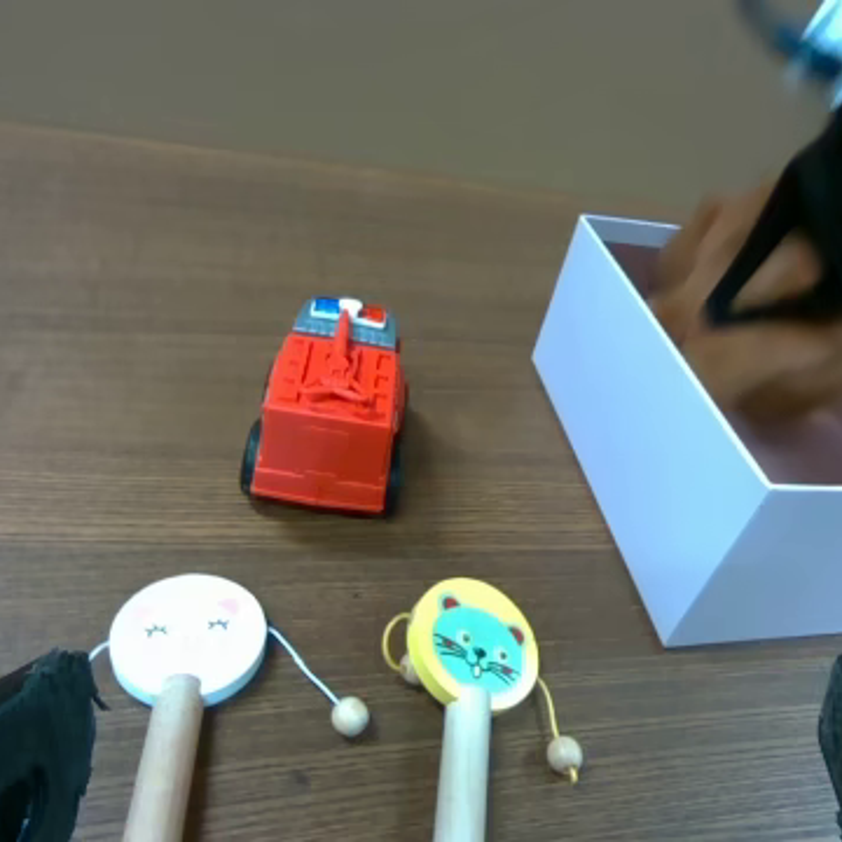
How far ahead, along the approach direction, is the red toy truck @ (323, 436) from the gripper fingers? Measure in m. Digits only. 0.172
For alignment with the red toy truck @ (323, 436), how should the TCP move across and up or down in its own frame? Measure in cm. left by 4.9 and down by 5.2
